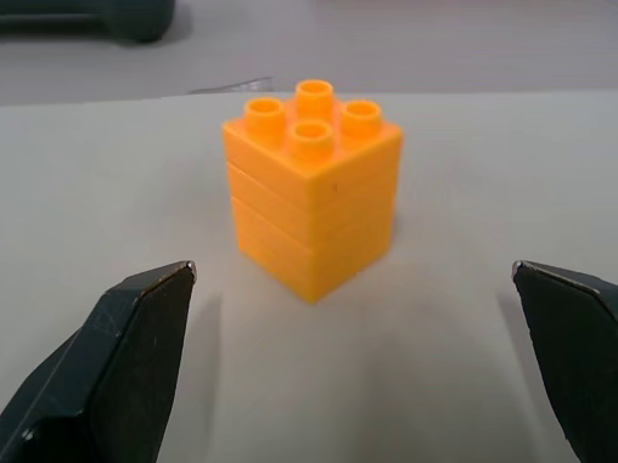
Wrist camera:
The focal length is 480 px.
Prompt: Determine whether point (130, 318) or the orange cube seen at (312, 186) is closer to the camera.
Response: Should be point (130, 318).

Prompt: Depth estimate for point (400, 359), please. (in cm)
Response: I'd say 10 centimeters.

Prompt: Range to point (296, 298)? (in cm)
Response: The camera is 12 centimeters from point (296, 298).

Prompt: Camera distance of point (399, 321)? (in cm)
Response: Around 11 centimeters.

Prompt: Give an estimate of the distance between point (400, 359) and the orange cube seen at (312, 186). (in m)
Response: I'd say 0.04 meters.

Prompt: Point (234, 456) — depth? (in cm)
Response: Approximately 9 centimeters.

